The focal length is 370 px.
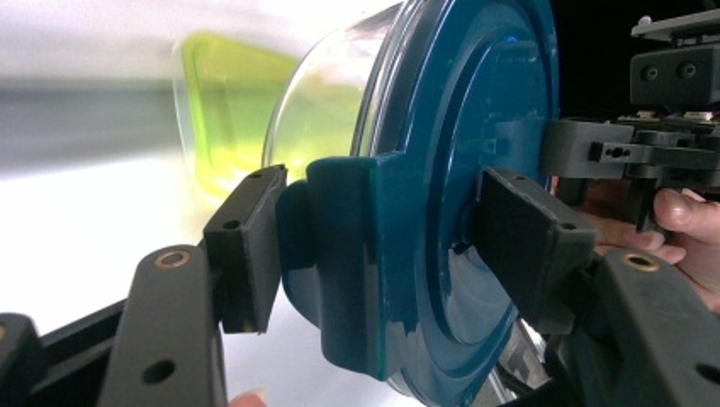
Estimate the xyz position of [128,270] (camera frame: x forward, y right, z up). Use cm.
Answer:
(19.0, -12.0, -3.5)

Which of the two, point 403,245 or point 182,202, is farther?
point 182,202

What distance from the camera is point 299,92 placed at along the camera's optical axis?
0.459ft

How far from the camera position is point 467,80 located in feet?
0.32

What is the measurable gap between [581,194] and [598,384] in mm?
188

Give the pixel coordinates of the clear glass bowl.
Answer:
(338, 111)

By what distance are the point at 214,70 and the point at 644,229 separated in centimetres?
26.1

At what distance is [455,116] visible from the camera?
3.72 inches

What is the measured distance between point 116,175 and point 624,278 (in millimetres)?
232

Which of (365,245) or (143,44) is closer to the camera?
(365,245)

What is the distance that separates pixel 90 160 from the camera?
199 millimetres

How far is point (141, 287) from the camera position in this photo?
64mm

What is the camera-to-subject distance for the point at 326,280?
90mm

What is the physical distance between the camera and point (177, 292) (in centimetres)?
6.3

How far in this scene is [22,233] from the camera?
0.550 feet

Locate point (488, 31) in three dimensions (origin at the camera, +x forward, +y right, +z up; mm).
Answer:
(105, 37, 49)

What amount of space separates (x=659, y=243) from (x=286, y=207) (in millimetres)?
221

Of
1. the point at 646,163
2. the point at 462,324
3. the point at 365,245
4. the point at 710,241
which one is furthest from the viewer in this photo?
the point at 710,241
